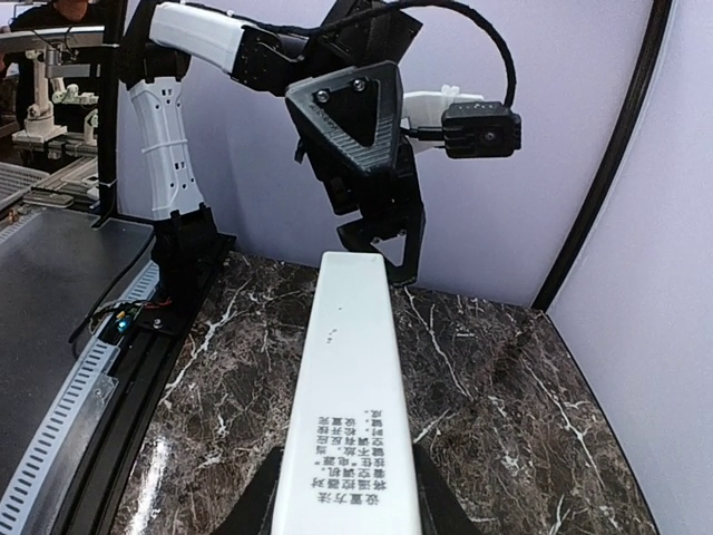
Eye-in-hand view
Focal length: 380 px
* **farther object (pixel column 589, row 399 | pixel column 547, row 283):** Pixel column 547, row 283.
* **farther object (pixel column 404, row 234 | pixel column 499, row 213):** Pixel column 499, row 213.
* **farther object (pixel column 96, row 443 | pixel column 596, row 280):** Pixel column 596, row 280.
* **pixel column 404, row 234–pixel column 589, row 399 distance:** 56.5 cm.
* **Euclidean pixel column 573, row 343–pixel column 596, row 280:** 14.5 cm.
